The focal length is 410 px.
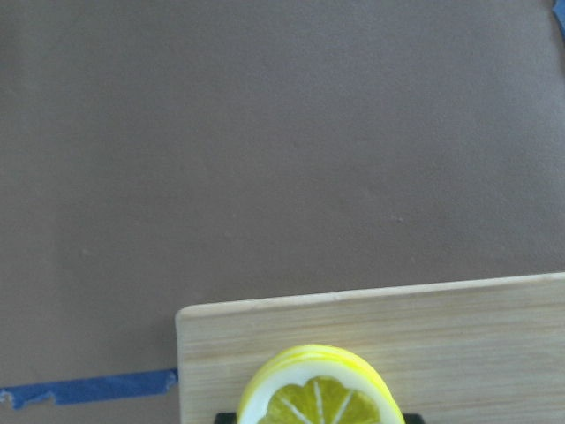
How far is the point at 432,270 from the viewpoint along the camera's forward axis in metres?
0.177

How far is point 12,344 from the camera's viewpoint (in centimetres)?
18.4

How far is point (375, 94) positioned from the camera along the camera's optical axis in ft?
0.618

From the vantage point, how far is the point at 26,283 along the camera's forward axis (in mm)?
187

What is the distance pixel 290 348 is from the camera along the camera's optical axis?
15.9 cm

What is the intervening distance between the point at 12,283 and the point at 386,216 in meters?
0.173

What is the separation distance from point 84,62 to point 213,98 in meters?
0.067

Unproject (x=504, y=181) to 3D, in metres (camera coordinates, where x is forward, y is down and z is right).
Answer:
(0.180, -0.013, 0.098)

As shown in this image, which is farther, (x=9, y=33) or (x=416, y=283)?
(x=9, y=33)

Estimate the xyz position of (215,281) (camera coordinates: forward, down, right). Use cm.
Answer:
(18.2, 3.1, -3.0)

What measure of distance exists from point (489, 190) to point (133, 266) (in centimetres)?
16.2

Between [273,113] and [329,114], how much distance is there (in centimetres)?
2.6

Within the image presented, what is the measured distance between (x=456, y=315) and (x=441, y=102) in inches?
3.71

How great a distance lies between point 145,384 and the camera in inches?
7.00

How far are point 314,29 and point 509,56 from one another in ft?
0.297

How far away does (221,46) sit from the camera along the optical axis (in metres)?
0.196

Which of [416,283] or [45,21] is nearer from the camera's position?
[416,283]

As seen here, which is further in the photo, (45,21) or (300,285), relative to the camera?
(45,21)

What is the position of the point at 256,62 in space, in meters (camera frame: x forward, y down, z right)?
(0.194, -0.070, -0.013)

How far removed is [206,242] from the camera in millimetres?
185

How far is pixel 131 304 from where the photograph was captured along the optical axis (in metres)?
0.183
